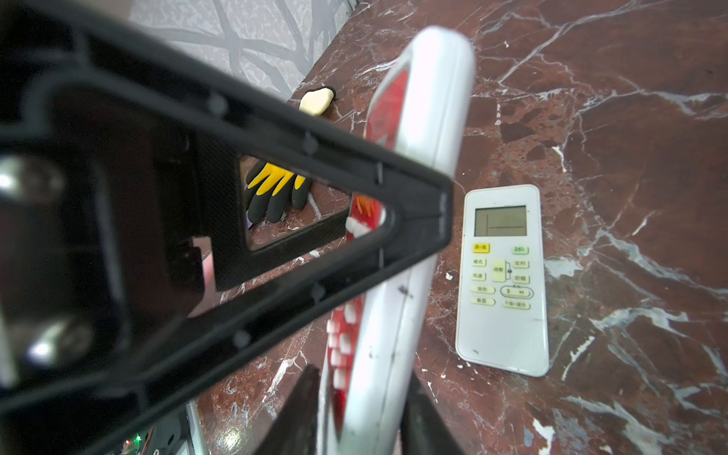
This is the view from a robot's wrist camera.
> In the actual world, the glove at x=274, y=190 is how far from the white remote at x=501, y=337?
around 321mm
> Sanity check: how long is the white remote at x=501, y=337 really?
around 130mm
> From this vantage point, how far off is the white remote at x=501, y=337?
around 172mm
